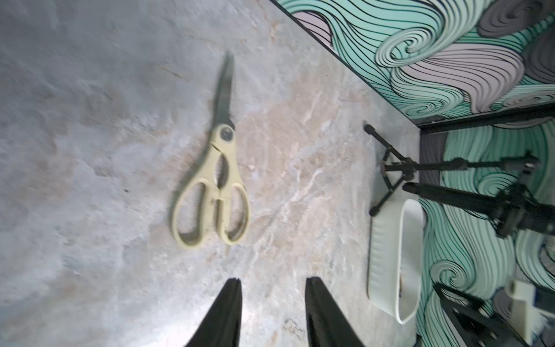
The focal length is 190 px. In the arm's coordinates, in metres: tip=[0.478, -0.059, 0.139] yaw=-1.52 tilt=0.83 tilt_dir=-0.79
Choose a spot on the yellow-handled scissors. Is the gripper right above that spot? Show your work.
Yellow-handled scissors: at (222, 138)
Going straight down, the gripper lands at: (192, 236)
Gap right in the image ≈ 0.026 m
Gap up in the image ≈ 0.095 m
Image right, in the arm's axes = (cos(yaw), sin(yaw)) = (cos(-1.52), sin(-1.52)) = (0.051, -0.999)
Image up, in the arm's axes = (-sin(yaw), cos(yaw)) = (0.999, 0.051)
Move = gap right × image right + gap up × image up = 0.026 × (0.051, -0.999) + 0.095 × (0.999, 0.051) = (0.096, -0.021) m
Target = tip + move = (0.478, -0.059) + (0.096, -0.021) = (0.574, -0.080) m
Length of the move = √(0.096² + (-0.021)²) = 0.098 m
Lined up (within 0.02 m)? 0.098 ≥ 0.02, so no
